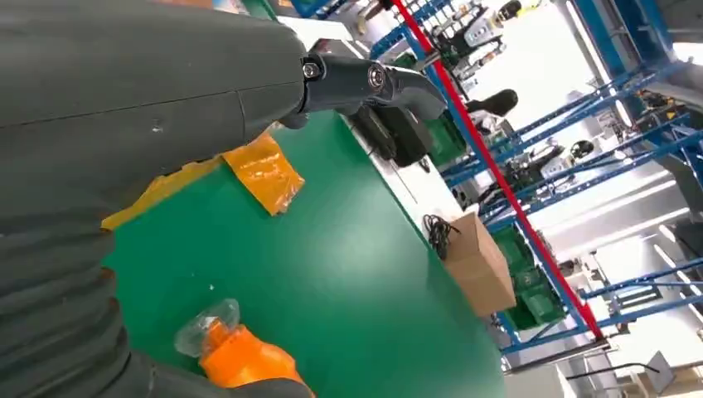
The surface at (242, 322) is further than the surface at (137, 334) by how much?
A) 0.041 m
B) 0.087 m
B) 0.087 m

Estimate how far from the lens the surface at (180, 360) is.
A) 0.153 m
B) 0.314 m
B) 0.314 m

I'd like the distance from the camera to the surface at (207, 304).
A) 0.360 m
B) 0.178 m
A) 0.360 m

Can you measure the surface at (242, 322) to the surface at (207, 304)?
A) 0.076 m
B) 0.044 m
C) 0.130 m
D) 0.025 m
B) 0.044 m

